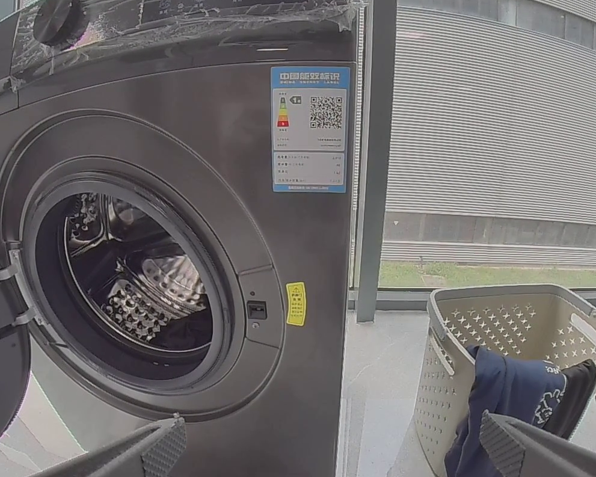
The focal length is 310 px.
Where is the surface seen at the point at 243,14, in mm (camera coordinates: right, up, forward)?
(-48, 184, 228)

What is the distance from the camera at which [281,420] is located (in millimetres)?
406

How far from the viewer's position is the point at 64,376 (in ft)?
1.49

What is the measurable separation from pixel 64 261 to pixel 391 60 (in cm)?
88.8

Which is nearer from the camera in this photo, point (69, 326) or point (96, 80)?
point (96, 80)

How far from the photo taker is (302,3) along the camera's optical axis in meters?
0.22

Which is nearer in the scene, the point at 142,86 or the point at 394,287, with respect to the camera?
the point at 142,86

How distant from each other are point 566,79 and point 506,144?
365 mm

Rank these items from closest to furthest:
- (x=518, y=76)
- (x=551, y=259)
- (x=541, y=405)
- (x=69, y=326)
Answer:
(x=541, y=405), (x=69, y=326), (x=518, y=76), (x=551, y=259)

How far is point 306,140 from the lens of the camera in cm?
26.9

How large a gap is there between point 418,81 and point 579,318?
83.1 centimetres

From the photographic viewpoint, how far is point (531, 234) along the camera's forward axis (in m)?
1.06

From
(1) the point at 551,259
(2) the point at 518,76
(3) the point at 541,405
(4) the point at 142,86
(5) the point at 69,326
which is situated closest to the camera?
(4) the point at 142,86

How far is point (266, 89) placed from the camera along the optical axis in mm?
257

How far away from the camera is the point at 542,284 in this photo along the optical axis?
583 mm

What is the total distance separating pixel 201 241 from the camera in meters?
0.33

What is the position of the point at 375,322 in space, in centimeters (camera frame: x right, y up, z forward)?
(27.8, -30.1, 108.0)

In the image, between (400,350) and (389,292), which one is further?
(389,292)

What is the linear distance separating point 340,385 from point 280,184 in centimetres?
26.0

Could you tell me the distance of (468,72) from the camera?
88.5 cm

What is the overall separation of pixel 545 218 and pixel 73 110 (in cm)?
142.5

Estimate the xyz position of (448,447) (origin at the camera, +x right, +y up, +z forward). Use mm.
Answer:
(275, -387, 461)

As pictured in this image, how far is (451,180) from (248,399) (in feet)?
3.19
